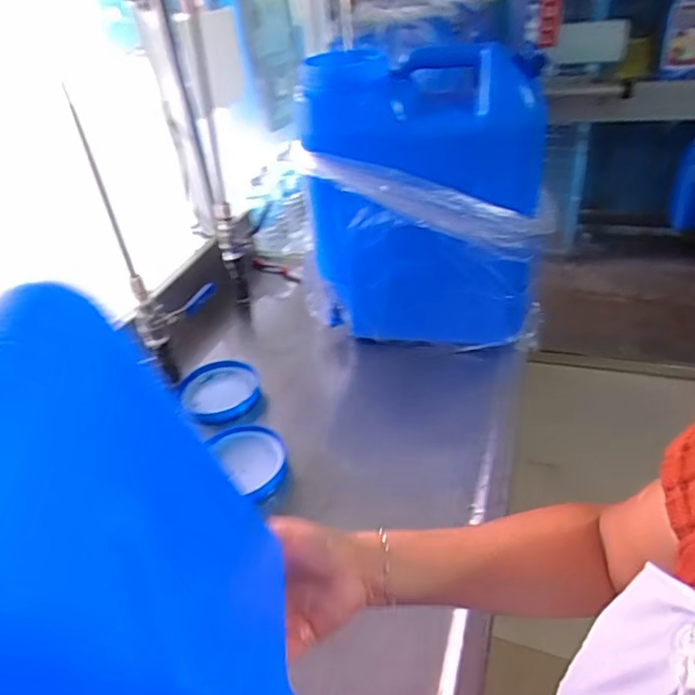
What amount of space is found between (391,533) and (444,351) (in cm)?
46.5

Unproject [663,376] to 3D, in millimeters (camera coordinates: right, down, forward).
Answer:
(1176, 110, 2050)

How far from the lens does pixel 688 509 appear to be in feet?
1.00

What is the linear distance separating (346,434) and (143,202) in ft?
2.03

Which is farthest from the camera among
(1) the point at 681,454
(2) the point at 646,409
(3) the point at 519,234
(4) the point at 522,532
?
(2) the point at 646,409

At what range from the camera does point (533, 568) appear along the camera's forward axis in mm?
440

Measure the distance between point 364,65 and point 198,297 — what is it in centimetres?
40.2

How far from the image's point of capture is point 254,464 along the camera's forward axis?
74.2 centimetres

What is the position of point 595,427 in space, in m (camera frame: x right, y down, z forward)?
(0.920, 0.298, 2.042)

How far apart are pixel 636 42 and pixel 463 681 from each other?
2.50 meters

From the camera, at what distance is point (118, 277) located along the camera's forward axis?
0.77 metres

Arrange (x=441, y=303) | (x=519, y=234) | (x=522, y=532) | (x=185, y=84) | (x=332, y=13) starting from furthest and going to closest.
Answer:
(x=332, y=13) > (x=185, y=84) > (x=441, y=303) > (x=519, y=234) > (x=522, y=532)

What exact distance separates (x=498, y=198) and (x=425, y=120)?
0.24m

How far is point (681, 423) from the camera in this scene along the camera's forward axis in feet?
6.34

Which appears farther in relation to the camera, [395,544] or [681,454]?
[395,544]

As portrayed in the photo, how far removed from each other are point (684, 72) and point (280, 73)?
1157mm

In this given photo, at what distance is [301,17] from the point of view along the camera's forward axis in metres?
1.34

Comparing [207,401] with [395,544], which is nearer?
[395,544]

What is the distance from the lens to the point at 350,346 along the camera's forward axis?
3.022 ft

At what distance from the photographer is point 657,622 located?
0.851 feet

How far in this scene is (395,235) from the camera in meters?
0.77

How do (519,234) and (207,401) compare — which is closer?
(519,234)

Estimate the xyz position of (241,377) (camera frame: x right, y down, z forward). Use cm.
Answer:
(-16.7, 4.8, 86.6)
